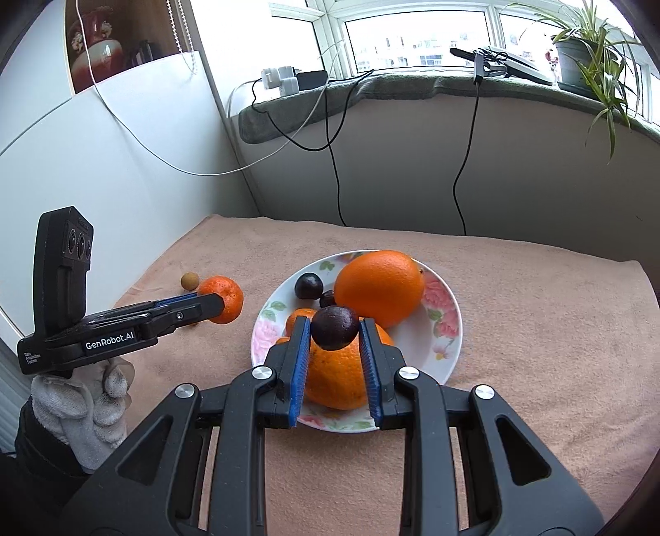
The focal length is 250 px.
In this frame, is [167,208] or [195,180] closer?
[167,208]

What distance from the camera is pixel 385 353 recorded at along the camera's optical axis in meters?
0.089

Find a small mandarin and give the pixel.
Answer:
(297, 318)

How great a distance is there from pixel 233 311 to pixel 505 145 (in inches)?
16.59

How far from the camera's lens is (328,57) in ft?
2.873

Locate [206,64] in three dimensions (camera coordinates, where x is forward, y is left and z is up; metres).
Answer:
(0.400, 0.287, 0.450)

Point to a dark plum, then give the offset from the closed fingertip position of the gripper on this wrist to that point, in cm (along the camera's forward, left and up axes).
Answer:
[334, 328], offset (-1.3, 0.0, 0.4)

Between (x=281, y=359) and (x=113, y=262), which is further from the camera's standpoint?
(x=113, y=262)

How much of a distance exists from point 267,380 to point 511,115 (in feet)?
1.399

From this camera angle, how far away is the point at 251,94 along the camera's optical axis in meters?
0.514

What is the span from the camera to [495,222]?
0.379 metres

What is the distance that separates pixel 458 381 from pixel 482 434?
0.479 feet

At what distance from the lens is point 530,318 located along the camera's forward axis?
184mm

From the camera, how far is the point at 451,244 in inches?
11.31

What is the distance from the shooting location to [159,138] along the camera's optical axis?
373mm

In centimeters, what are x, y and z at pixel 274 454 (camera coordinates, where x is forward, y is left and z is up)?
(15.3, 4.4, -15.2)

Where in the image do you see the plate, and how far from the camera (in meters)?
(450, 322), 0.184 meters

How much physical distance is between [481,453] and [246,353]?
238 mm

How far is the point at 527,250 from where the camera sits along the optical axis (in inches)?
9.57

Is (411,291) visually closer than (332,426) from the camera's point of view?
No
